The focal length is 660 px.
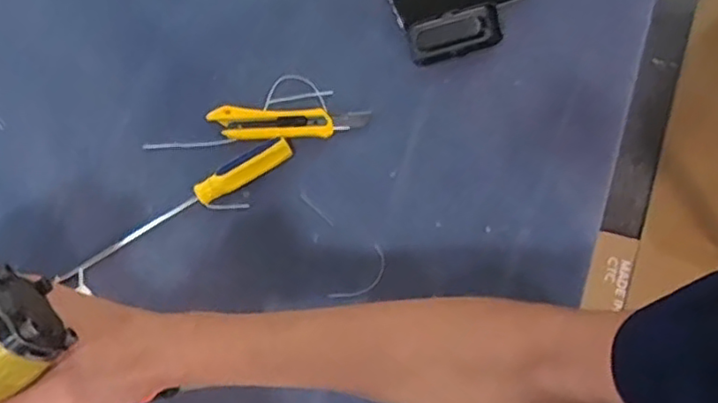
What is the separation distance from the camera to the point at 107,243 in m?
0.714

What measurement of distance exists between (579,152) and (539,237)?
0.115 metres

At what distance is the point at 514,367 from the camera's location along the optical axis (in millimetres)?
387

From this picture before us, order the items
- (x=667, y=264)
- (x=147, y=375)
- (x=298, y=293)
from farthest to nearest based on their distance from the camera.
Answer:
(x=667, y=264) > (x=298, y=293) > (x=147, y=375)

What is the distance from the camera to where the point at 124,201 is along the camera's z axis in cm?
72.5

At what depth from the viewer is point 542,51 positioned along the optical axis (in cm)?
78.8

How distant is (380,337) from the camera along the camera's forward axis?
385mm

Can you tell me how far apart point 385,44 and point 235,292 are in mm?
325

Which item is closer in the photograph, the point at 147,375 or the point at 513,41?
the point at 147,375

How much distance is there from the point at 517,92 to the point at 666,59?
0.929 meters

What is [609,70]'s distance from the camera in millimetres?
778

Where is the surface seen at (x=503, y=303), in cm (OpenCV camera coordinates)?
(8.9, 6.3, 40.4)

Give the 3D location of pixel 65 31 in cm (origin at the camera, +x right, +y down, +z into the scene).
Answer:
(-34.6, -20.1, 77.0)

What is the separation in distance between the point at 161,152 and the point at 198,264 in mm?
135

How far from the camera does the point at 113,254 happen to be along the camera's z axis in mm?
713

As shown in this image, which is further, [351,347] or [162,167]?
[162,167]

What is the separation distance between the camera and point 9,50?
0.762 metres

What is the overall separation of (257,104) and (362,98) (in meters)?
0.122

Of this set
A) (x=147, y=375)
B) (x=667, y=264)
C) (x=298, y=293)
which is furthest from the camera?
(x=667, y=264)

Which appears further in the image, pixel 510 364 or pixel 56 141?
pixel 56 141

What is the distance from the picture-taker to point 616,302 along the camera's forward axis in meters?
1.441

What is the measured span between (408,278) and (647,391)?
1.331 ft

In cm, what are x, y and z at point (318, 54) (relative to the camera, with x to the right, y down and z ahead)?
(-4.7, -16.9, 75.1)
